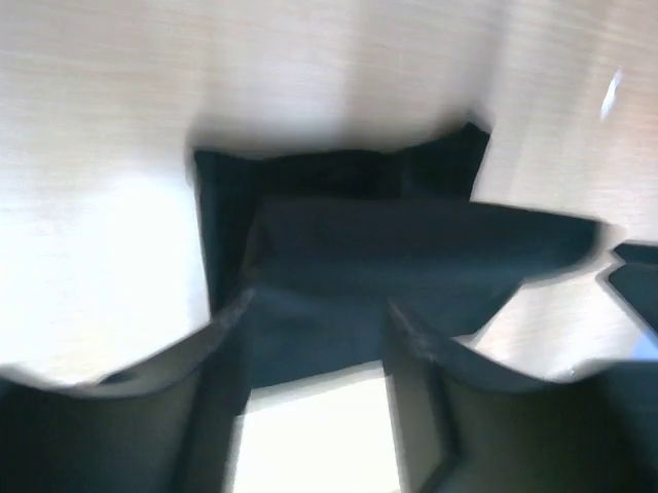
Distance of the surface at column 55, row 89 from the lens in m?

Around 0.202 m.

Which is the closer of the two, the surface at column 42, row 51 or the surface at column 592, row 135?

I'd say the surface at column 42, row 51.

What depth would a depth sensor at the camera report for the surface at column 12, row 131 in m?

Roughly 0.202 m.

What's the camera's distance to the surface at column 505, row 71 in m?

The surface at column 505, row 71 sits about 0.316 m away.

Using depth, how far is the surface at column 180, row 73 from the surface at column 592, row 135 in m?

0.381 m

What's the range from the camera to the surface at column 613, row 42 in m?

Estimated at 0.353 m.

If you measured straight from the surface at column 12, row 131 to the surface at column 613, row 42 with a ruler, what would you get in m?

Close to 0.455 m.

